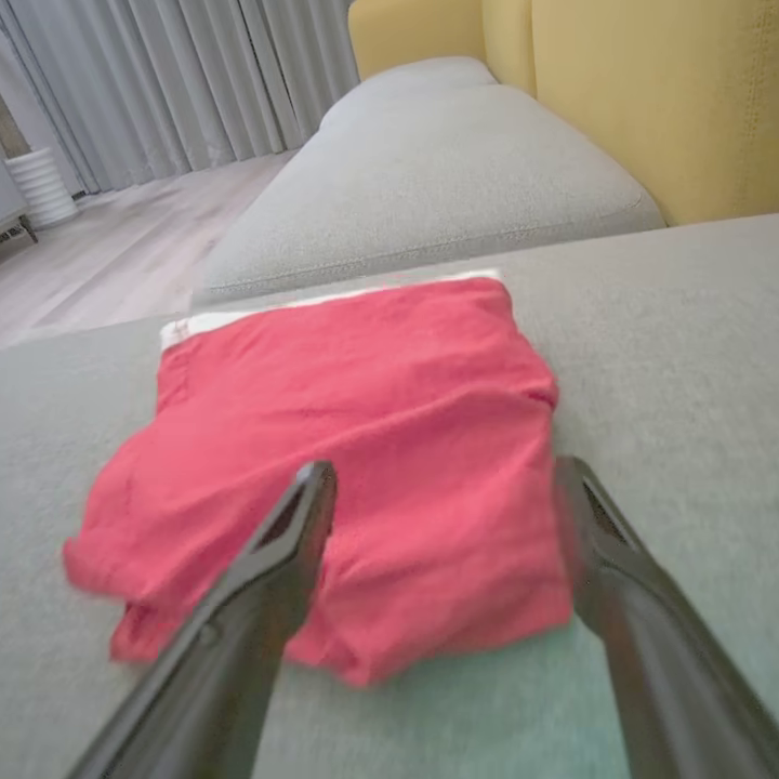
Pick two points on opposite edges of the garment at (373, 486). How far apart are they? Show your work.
Actual span: about 16.0 cm
Edge pixels: (66, 544), (551, 454)
Span in the image = sqrt((551 - 66)^2 + (544 - 454)^2) = 493 px
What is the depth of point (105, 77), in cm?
315.6
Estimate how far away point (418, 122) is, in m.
0.955
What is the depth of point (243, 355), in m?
0.228
